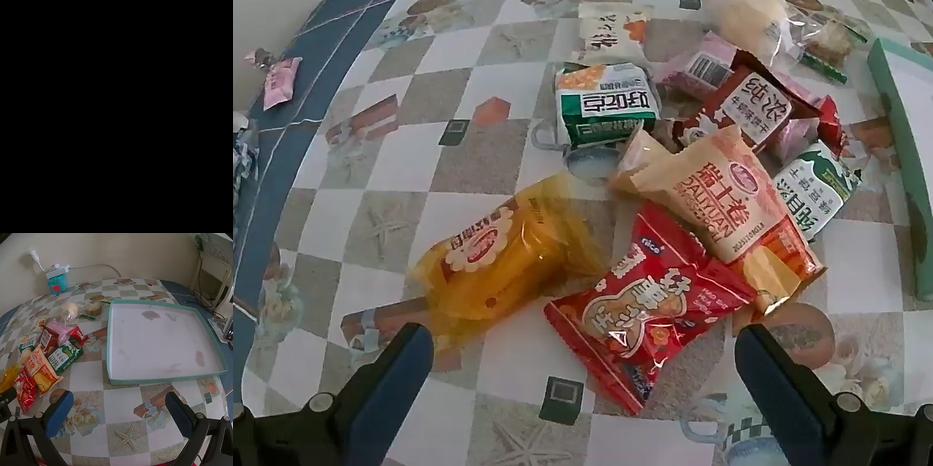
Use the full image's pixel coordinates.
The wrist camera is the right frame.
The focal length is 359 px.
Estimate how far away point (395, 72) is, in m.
0.299
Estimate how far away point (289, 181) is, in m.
0.272
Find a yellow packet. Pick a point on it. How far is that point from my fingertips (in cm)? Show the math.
Where the fingertips would meet: at (580, 317), depth ≈ 13.1 cm
Yellow packet: at (507, 261), depth ≈ 16.3 cm
Forward = object depth - fingertip depth = 16.3 - 13.1 = 3.2 cm
Right of the fingertips ≈ -3.4 cm
Down from the fingertips ≈ -1.8 cm
Total distance = √(forward² + right² + down²) = √(3.2² + (-3.4)² + (-1.8)²) = 5.0 cm
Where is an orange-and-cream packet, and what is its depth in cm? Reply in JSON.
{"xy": [729, 203], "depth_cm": 15.7}
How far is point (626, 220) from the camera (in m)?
0.208
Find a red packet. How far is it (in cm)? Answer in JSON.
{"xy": [641, 307], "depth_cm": 14.8}
